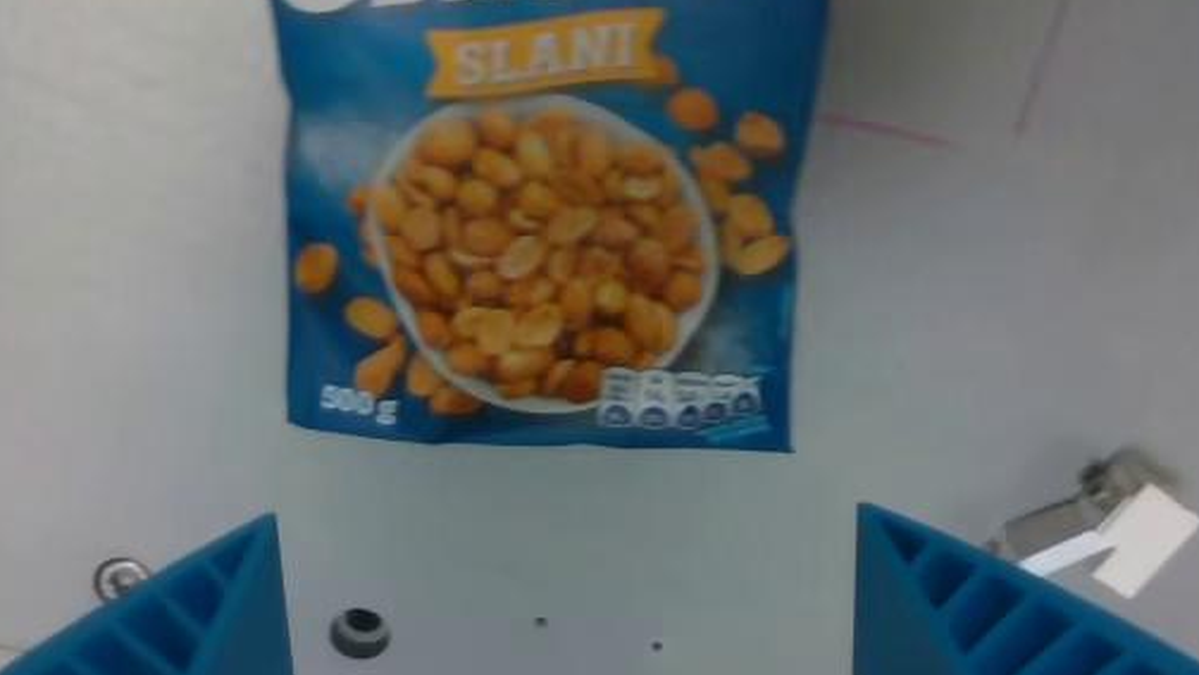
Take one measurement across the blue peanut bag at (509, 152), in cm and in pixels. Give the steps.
Actual size ≈ 12.7 cm
Edges: (289, 152), (804, 152)
Size in the image = 804 − 289 = 515 px
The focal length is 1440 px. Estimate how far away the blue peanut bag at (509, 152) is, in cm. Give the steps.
Depth = focal length × actual size / size in the image = 1440 × 12.7 / 515 = 35.5 cm
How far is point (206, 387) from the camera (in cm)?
40.7
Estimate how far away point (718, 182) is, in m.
0.342
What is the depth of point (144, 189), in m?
0.384
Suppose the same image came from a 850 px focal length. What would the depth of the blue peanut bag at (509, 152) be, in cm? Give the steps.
Depth = focal length × actual size / size in the image = 850 × 12.7 / 515 = 21.0 cm
